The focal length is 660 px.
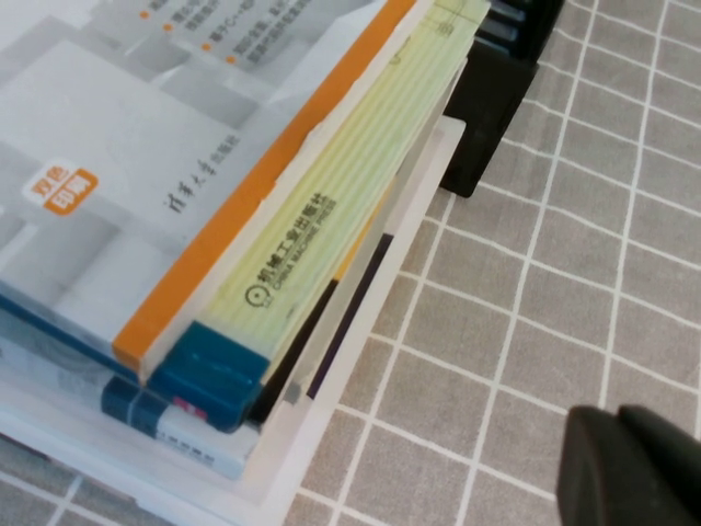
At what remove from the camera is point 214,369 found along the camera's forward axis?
16.5cm

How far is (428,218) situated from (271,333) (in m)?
0.192

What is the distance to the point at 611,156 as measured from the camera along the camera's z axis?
397mm

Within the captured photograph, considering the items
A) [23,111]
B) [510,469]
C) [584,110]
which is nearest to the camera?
[23,111]

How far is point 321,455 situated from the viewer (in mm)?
273

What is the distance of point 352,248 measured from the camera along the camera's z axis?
215mm

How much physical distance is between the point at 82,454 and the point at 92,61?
0.121 metres

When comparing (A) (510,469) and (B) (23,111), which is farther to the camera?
(A) (510,469)

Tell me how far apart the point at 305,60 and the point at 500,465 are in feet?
0.607

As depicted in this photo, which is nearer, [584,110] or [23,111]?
[23,111]

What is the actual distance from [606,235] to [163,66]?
26.1 cm

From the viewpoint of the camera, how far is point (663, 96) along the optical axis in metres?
0.434

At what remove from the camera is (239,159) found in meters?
0.179

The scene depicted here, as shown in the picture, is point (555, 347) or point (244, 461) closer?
point (244, 461)

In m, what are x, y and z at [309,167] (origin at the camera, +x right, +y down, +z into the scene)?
(-0.012, -0.033, 0.198)

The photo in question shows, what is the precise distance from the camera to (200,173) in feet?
0.575

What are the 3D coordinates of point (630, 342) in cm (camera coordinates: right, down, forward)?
(13.9, 3.2, 32.9)

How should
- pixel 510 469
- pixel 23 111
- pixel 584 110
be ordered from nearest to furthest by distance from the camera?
pixel 23 111 → pixel 510 469 → pixel 584 110

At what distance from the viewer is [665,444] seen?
0.325 feet

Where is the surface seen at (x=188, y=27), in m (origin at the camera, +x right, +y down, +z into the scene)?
(-0.048, -0.075, 0.201)

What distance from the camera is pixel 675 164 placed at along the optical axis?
1.320ft

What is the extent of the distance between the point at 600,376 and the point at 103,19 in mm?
257

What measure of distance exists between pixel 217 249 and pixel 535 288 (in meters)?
0.214
